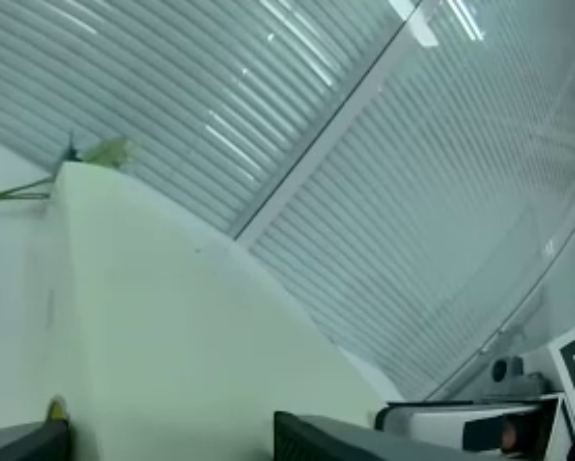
The real-world distance between the surface at (370, 347) and the surface at (412, 194) is approximately 42.0cm.
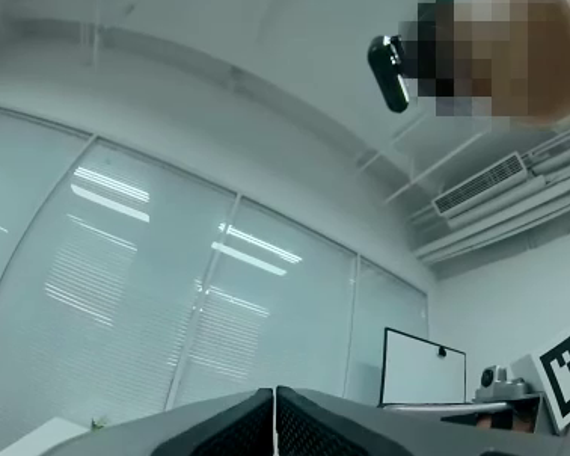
The real-world distance between the surface at (154, 157) and the surface at (85, 132) is approximately 57.5cm.
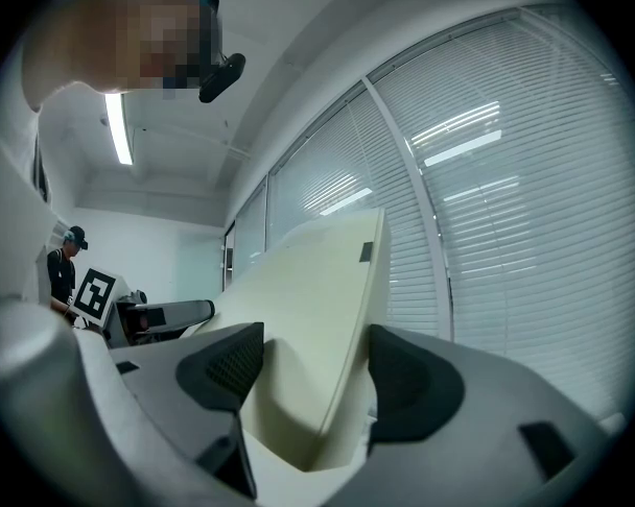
The real-world distance between the surface at (175, 188) and the surface at (275, 221) is approximately 300.3cm.
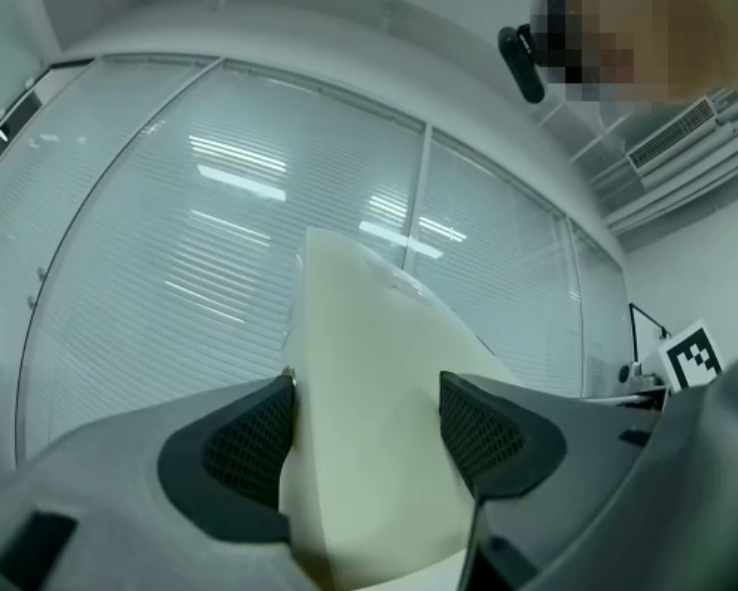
The real-world distance between the surface at (560, 246) and the surface at (296, 224) is approximately 145.9cm.
